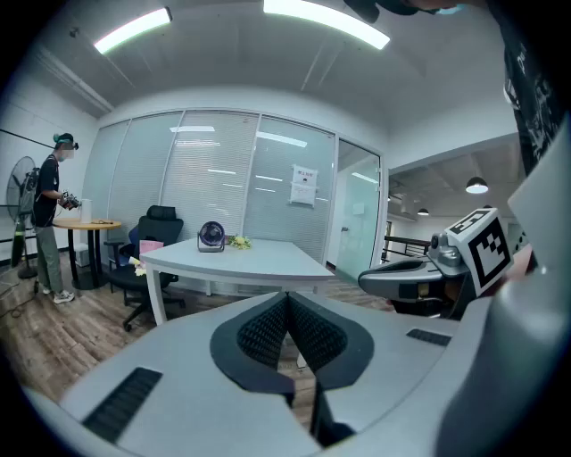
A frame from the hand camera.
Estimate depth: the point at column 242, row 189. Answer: roughly 60.4 inches
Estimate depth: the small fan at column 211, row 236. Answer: roughly 30.9 inches
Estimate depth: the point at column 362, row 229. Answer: roughly 88.9 inches
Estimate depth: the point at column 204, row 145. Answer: roughly 54.9 inches
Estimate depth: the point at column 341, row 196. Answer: roughly 104.2 inches
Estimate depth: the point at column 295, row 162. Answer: roughly 65.2 inches
